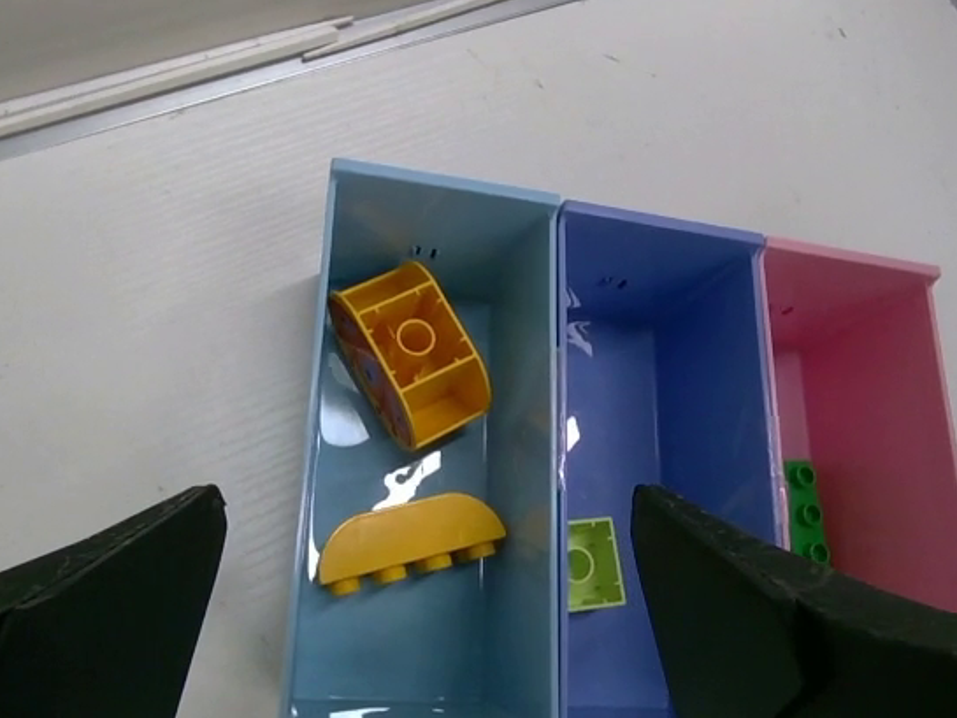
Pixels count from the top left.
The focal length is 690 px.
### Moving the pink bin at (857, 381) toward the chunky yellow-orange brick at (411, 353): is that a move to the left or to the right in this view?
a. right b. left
b

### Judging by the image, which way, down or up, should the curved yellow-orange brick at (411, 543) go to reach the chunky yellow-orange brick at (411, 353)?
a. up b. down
a

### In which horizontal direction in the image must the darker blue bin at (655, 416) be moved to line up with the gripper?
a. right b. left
b

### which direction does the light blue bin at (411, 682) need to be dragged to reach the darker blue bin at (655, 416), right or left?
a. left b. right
b

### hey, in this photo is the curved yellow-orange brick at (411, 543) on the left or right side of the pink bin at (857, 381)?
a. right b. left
b

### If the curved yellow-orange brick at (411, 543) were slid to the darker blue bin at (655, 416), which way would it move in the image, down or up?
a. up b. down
a

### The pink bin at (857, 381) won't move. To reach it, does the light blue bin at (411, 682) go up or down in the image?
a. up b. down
a

